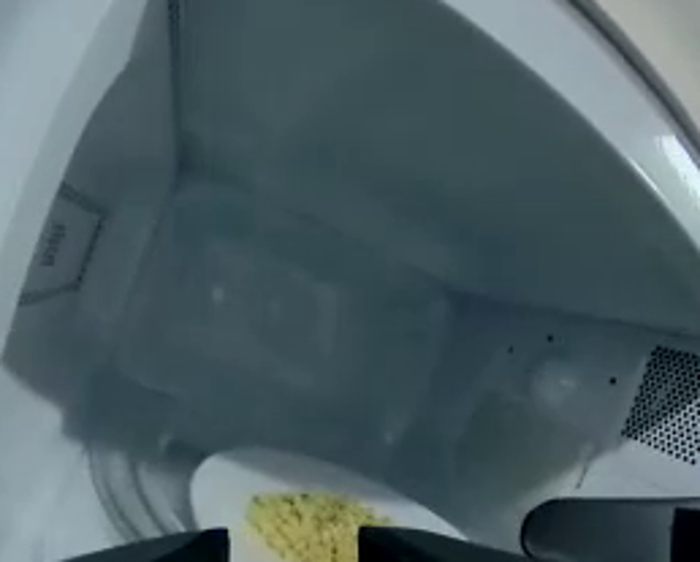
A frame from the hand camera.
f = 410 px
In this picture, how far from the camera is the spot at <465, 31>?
Around 82 mm
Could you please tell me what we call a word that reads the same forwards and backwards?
A palindrome.
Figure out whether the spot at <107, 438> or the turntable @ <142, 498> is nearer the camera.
The turntable @ <142, 498>
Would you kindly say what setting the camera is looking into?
It appears to be looking into the inside of an open microwave oven.
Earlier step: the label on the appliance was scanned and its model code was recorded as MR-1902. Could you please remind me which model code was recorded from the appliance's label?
The recorded model code was MR-1902.
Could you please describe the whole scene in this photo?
The camera looks into the pale interior of what appears to be a microwave oven. Near the bottom, a white dish holding small, crumbly yellow food sits on a clear round plate. Dark gripper parts show along the lower edge, and there is a patch of small holes in the wall on the right.
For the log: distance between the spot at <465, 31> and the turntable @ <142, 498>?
Around 198 mm
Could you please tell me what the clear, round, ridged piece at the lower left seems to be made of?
It looks like glass.
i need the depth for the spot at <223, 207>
Around 317 mm
